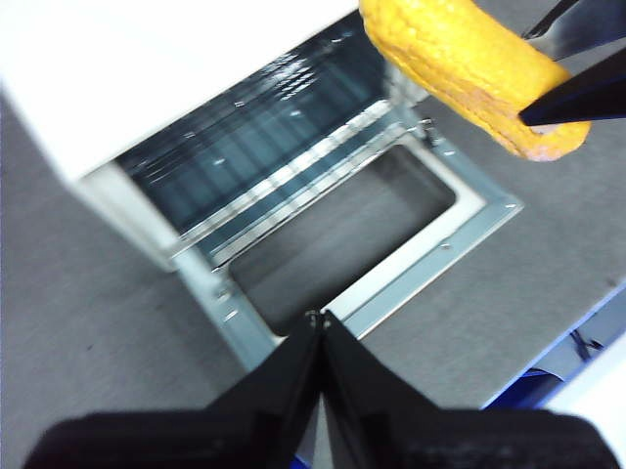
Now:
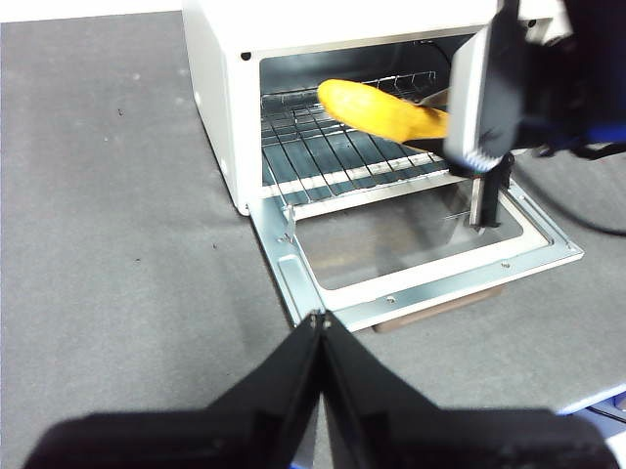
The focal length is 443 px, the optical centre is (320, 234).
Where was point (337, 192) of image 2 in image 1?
[262, 212]
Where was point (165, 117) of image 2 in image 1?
hidden
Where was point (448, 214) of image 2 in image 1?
[382, 184]
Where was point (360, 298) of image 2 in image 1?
hidden
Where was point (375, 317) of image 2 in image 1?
hidden
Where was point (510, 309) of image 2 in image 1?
[461, 277]
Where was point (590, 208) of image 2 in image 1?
hidden
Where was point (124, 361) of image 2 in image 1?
hidden
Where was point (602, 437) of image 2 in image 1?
on the gripper
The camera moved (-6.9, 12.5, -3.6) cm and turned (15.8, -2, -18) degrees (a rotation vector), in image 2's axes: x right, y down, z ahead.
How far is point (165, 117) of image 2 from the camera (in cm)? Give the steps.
Match in image 1: hidden, so can't triangulate
Depth by eye ≈ 57.3 cm
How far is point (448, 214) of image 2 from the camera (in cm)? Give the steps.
Match in image 1: (382, 184)
Lens distortion: small
Without the rotation = (382, 184) rotated by (-15.8, 2, 18) degrees = (392, 330)
Shift in y = 330 - 214 = 116 px
Pixels from centre = 330 - 234 = 96 px
Depth = (focal length × move down - pixels from centre × move ahead) / shift = (443 × 12.5 - 96 × (-3.6)) / 116 = (5537.5 - (-345.6)) / 116 = 5883.1 / 116 = 50.7 cm
